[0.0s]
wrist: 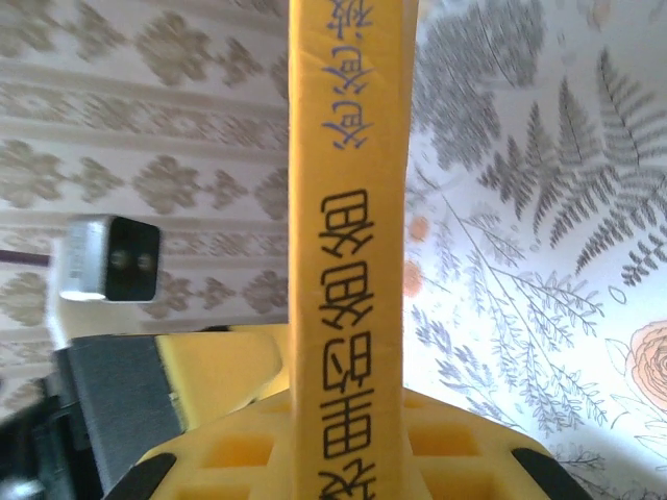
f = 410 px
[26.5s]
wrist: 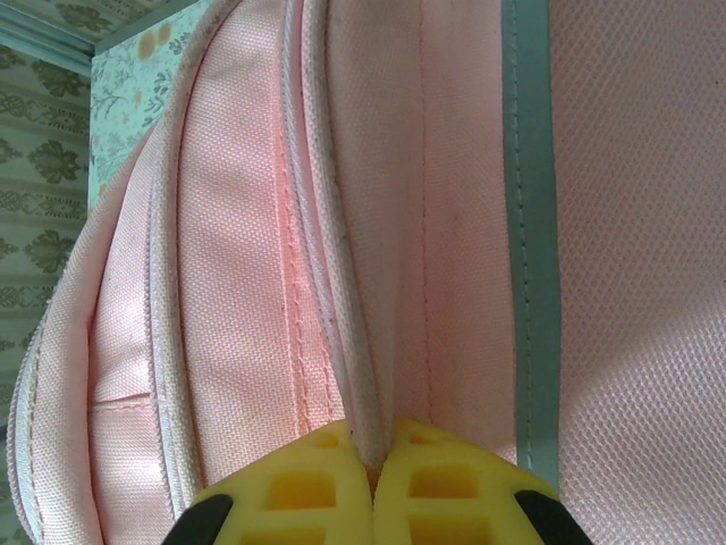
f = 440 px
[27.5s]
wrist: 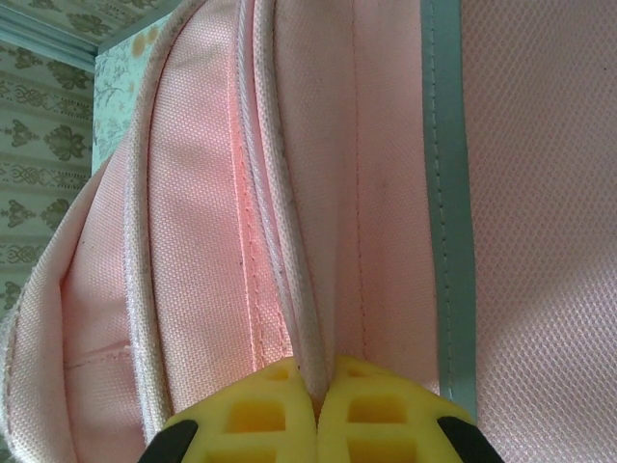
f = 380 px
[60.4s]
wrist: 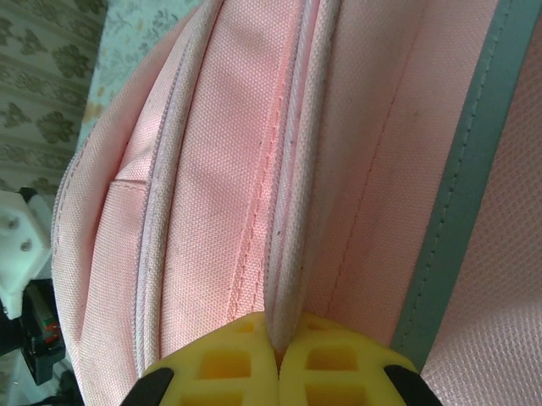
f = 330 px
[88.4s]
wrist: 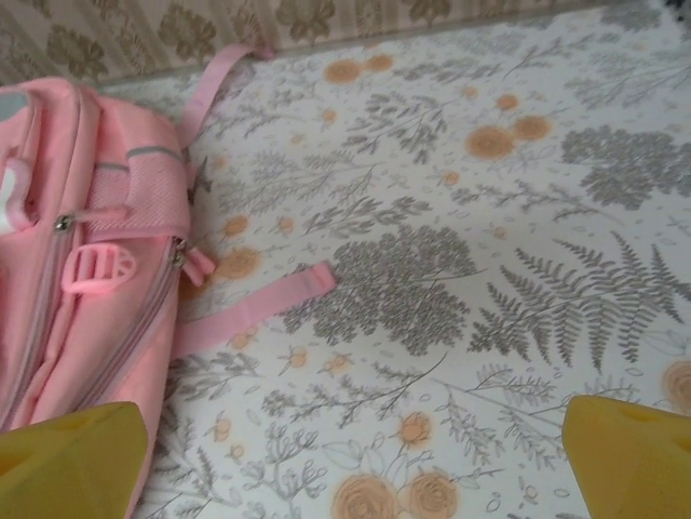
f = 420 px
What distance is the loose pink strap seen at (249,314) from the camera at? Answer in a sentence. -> The loose pink strap seen at (249,314) has a depth from the camera of 0.324 metres.
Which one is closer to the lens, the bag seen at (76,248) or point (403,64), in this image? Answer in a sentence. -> Checking the bag seen at (76,248) against point (403,64), the one with less depth is the bag seen at (76,248).
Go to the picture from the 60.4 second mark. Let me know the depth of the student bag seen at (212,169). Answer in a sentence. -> Along the camera's viewing axis, the student bag seen at (212,169) is 0.098 metres out.
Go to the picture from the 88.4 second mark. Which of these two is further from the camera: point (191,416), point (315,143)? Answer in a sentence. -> Comparing point (191,416) with point (315,143), the object at greater depth is point (315,143).
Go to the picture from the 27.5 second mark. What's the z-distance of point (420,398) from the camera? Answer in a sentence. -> Relative to the camera, point (420,398) sits at a depth of 0.068 metres.
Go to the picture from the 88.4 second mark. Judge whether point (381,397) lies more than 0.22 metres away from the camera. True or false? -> true
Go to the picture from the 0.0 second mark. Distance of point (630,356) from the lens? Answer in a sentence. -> From the lens, point (630,356) is about 0.173 metres away.
